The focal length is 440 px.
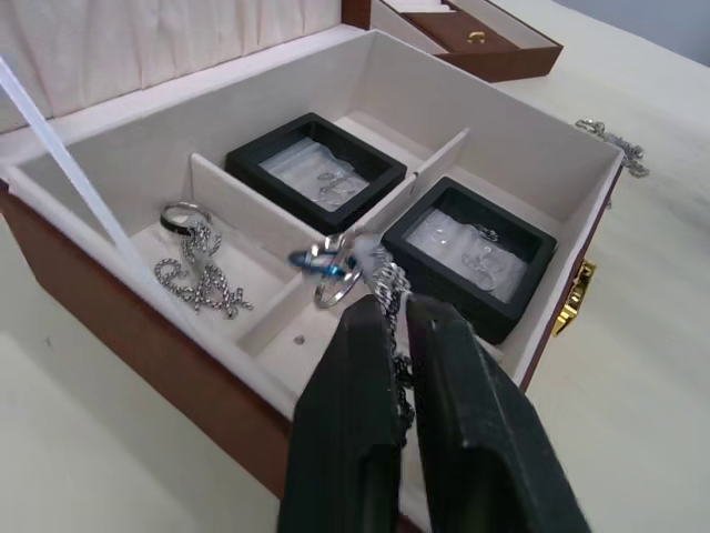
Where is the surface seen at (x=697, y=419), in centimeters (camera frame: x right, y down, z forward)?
(15.3, 6.8, 19.1)

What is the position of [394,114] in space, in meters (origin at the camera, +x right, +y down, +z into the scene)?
(0.026, -0.096, 0.279)

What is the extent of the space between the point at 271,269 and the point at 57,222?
0.082m

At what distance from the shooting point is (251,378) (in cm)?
10.4

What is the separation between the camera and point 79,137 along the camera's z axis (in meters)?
0.146

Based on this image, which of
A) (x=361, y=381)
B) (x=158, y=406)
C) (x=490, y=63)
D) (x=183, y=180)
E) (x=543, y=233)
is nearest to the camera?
(x=361, y=381)

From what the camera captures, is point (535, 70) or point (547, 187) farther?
point (535, 70)

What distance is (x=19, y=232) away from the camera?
145 mm

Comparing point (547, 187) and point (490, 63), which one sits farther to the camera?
point (490, 63)

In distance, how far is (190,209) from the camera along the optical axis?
19.4cm

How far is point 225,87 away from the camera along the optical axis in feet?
0.604

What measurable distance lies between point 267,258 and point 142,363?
67mm

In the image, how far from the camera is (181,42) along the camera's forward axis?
0.183m

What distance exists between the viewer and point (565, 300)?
155 mm

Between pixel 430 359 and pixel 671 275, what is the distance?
25.4 cm

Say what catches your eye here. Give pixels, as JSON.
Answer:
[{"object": "chain", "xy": [387, 285]}]

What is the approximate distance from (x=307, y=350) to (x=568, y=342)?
4.96 inches

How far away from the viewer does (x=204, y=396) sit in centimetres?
12.6
